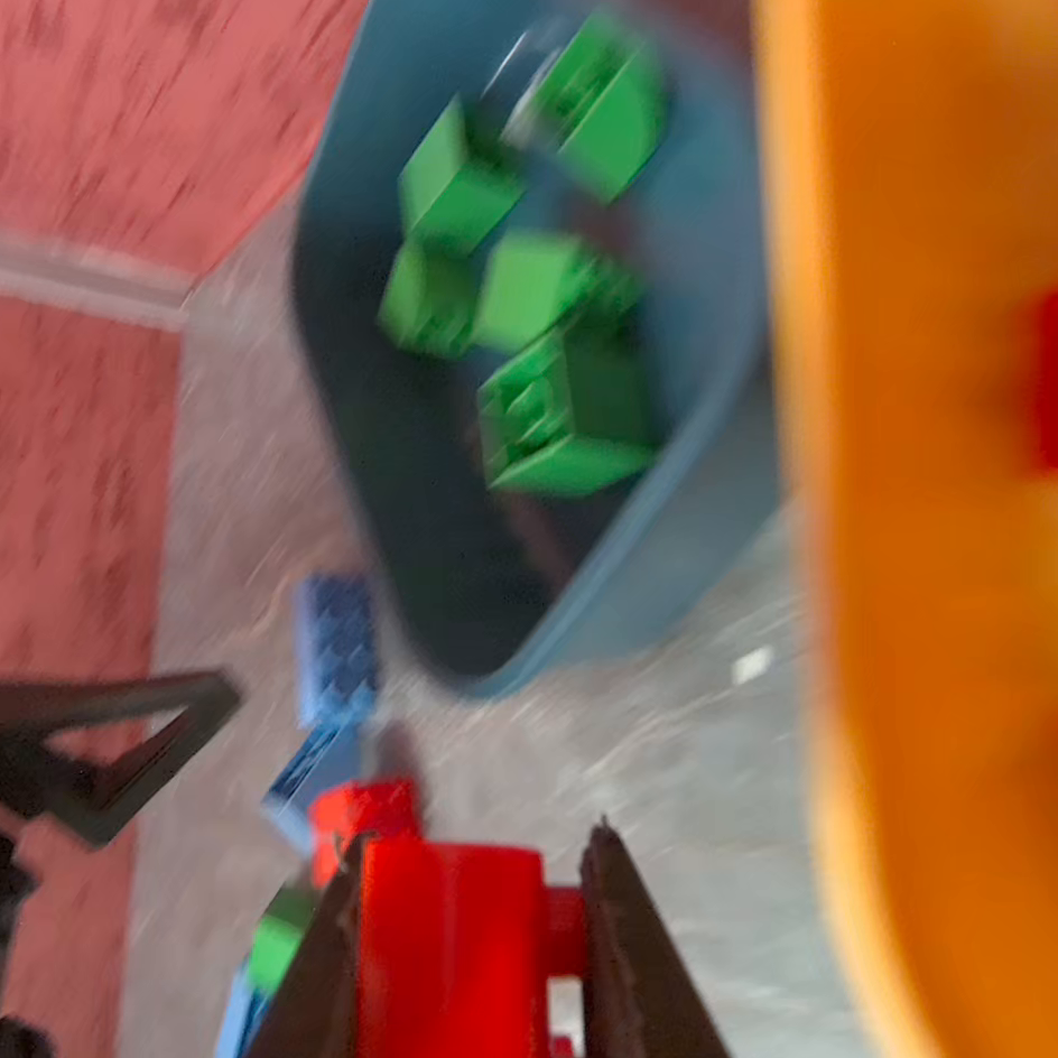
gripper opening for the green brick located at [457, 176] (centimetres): 4
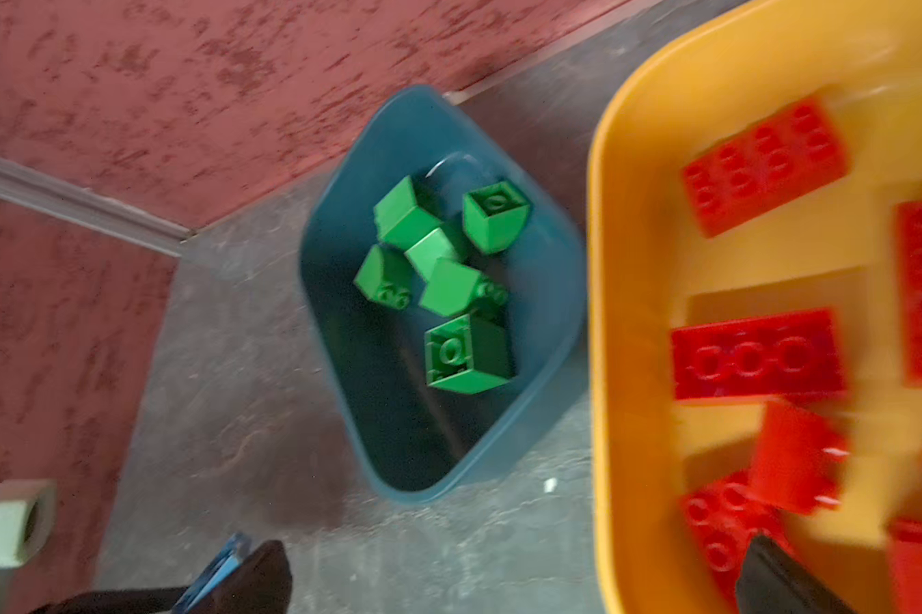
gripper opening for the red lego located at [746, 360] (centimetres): 3
